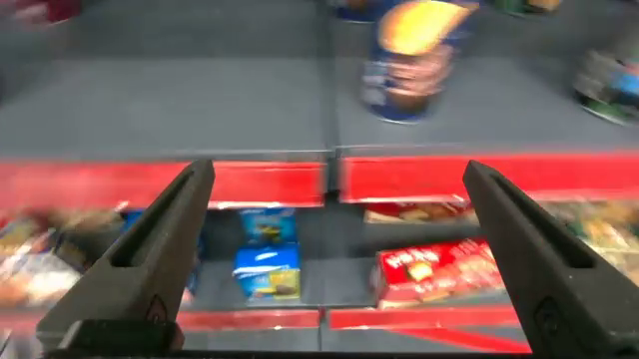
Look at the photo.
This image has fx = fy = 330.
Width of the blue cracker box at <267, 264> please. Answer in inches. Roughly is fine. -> 4
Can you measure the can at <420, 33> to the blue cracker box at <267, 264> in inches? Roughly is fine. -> 14
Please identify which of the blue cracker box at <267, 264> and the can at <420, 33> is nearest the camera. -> can
